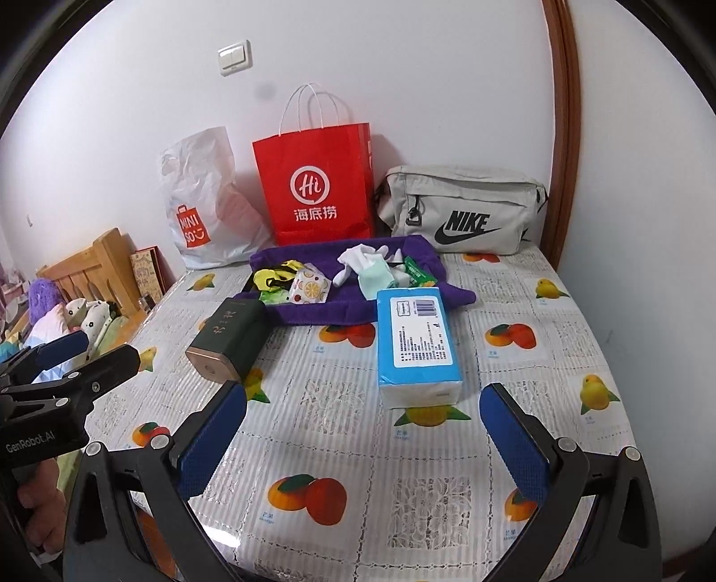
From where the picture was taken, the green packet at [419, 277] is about 17.9 in away.
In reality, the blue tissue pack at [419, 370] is 3.4 in wide.
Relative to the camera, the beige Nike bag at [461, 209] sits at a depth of 20.0 in.
